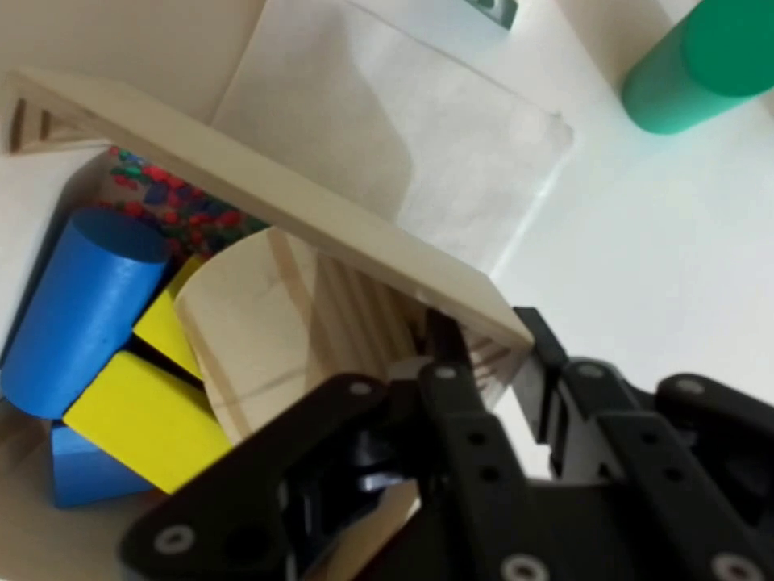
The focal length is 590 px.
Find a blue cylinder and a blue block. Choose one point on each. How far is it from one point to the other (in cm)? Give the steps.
Blue cylinder: at (109, 259), depth ≈ 17.5 cm
Blue block: at (95, 478), depth ≈ 20.7 cm
Gap in the image plane ≈ 7.7 cm
Depth gap = 20.7 − 17.5 = 3.2 cm
Straight-line distance = √(gap in the image plane² + depth gap²) = √(7.7² + 3.2²) = 8.3 cm
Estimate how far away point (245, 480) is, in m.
0.094
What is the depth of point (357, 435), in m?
0.113
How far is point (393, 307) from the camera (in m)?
0.190
